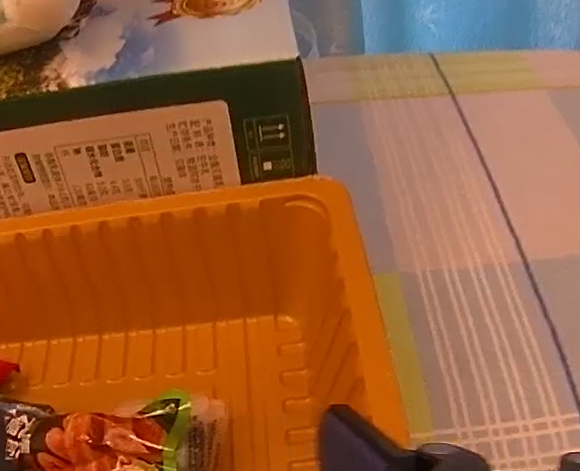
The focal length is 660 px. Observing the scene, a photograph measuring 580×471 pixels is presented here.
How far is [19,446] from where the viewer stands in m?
0.256

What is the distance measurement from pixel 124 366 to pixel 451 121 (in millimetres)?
272

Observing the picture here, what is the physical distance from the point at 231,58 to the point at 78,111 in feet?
0.235

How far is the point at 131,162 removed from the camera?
0.303m

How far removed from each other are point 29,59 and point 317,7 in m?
0.289

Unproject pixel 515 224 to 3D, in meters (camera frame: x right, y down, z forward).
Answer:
(0.131, -0.007, 0.372)

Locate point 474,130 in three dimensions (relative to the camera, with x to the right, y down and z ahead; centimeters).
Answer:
(12.6, -7.0, 43.8)

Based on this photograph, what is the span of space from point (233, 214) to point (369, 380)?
109 mm

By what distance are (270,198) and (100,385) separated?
12.2 cm

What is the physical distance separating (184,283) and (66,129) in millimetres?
93

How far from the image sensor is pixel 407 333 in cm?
32.6

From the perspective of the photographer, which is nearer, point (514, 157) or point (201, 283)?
point (201, 283)

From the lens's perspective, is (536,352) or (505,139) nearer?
(536,352)

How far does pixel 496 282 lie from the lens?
0.344m

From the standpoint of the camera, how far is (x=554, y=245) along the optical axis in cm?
35.8

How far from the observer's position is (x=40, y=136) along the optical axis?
0.289 m

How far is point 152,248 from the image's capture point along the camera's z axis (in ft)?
1.019

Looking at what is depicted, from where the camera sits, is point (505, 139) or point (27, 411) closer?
point (27, 411)

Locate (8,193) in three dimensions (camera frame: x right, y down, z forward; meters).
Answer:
(-0.137, -0.021, 0.308)

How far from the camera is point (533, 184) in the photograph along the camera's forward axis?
0.395 metres

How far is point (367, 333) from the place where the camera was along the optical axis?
0.247m

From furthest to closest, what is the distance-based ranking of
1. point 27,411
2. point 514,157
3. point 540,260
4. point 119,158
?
1. point 514,157
2. point 540,260
3. point 119,158
4. point 27,411

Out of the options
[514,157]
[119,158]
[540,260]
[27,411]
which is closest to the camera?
[27,411]
